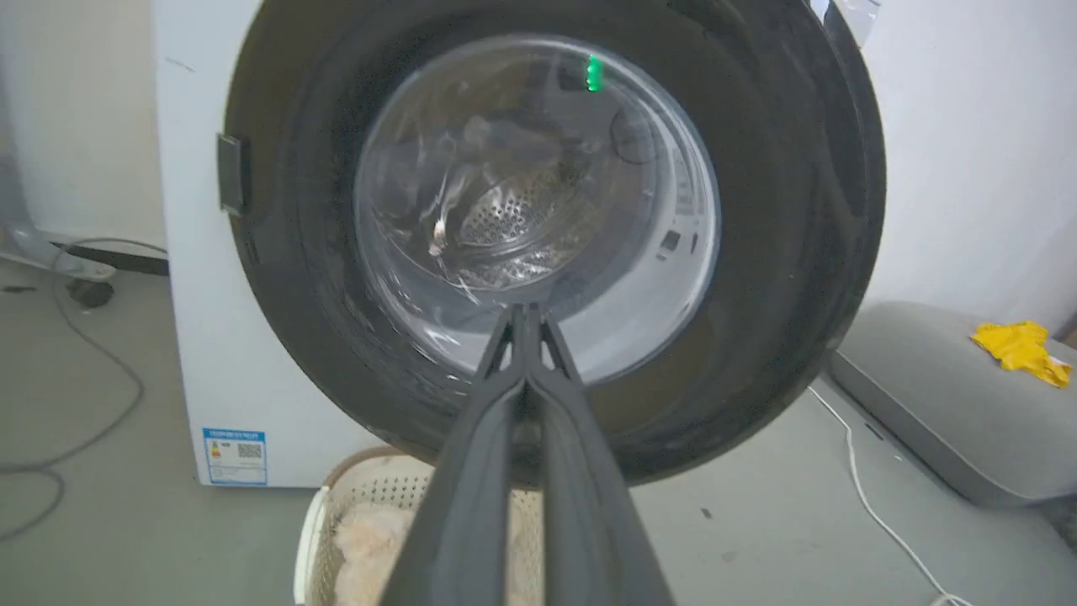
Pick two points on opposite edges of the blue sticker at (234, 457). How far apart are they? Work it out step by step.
Physical span ≈ 7.0 cm
Endpoints: (206, 457), (266, 457)
Apparent span = 266 - 206 = 60 px
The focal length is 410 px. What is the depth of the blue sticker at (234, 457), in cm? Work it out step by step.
Depth = focal length · physical span / apparent span = 410 · 7.0 / 60 = 47.8 cm
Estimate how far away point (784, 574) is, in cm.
69.8
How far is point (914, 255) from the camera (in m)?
1.289
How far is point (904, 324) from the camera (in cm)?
130.3
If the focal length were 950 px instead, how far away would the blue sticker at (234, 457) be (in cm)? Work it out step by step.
Depth = focal length · physical span / apparent span = 950 · 7.0 / 60 = 110.8 cm
